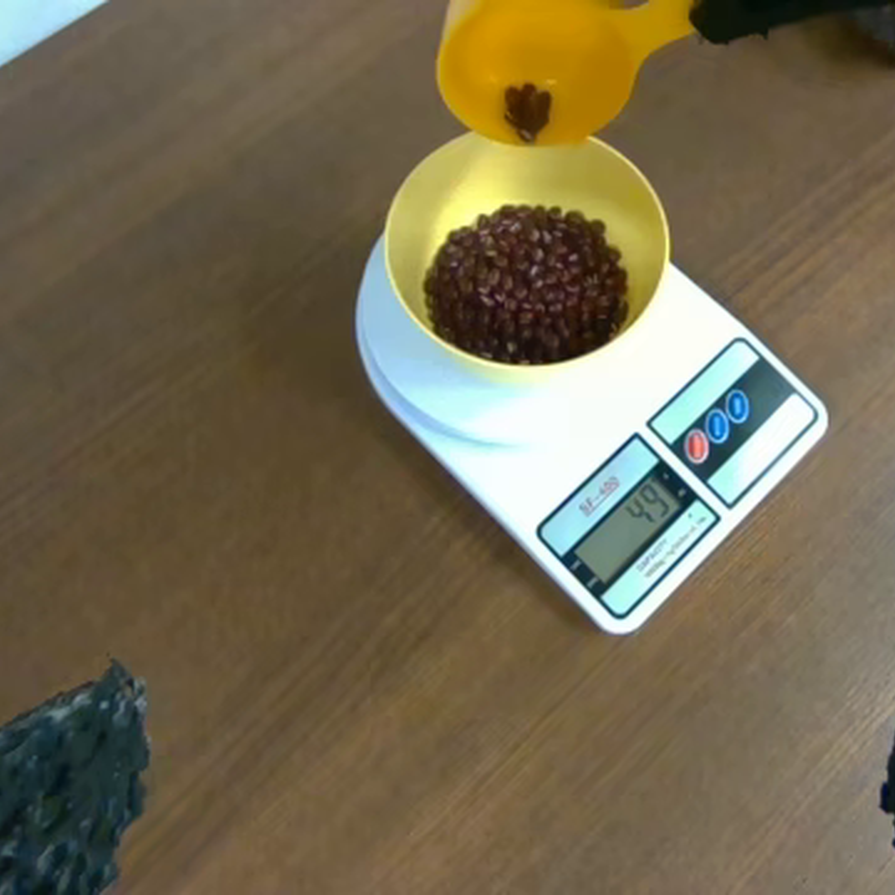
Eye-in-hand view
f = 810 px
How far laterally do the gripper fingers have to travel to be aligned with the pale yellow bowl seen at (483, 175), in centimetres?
2.2 centimetres to the left
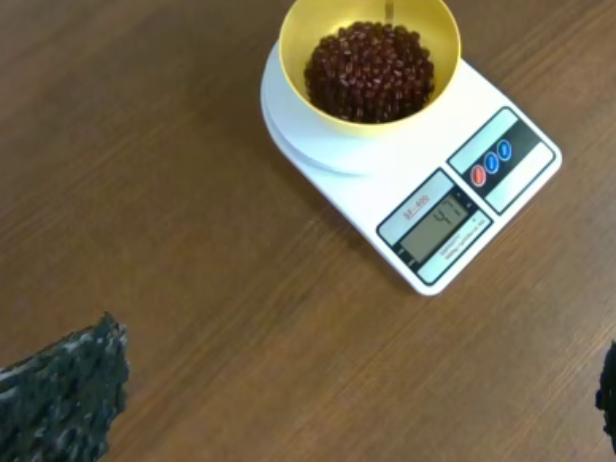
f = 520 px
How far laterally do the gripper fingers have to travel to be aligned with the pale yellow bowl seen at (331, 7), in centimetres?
3.0 centimetres to the left
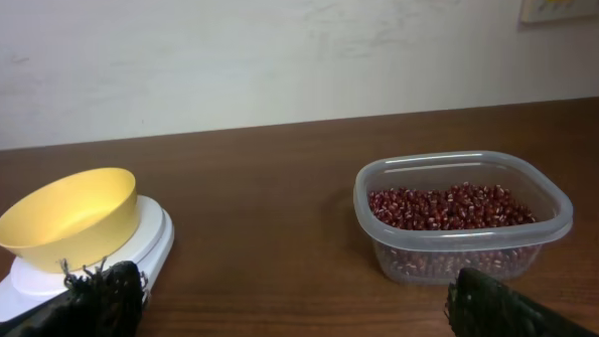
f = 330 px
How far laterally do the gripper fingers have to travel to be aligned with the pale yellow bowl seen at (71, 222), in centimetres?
24.9 centimetres to the left
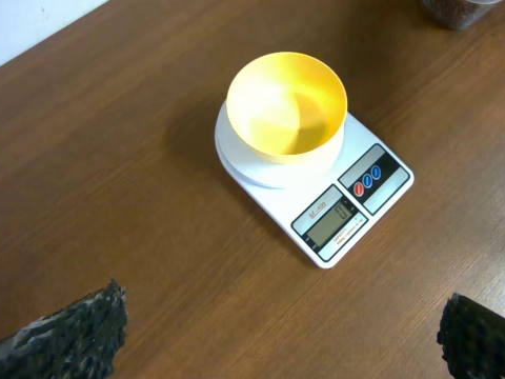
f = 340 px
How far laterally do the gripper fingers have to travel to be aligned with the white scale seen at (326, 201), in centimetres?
4.1 centimetres to the right
